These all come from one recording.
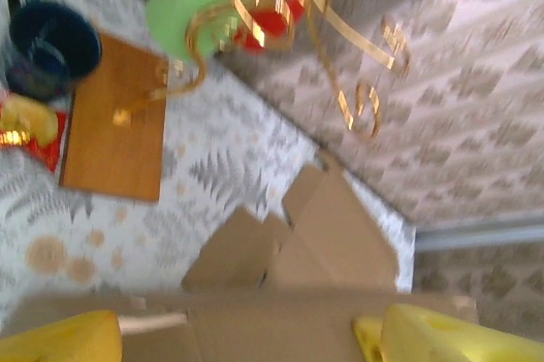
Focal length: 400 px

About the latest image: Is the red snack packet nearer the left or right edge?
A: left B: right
A

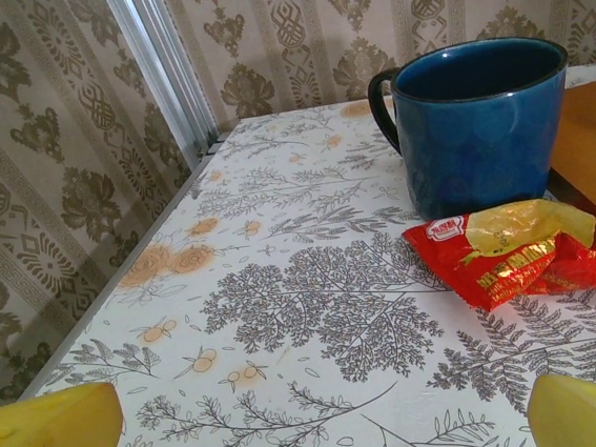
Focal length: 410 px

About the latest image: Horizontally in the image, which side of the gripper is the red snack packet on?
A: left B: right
B

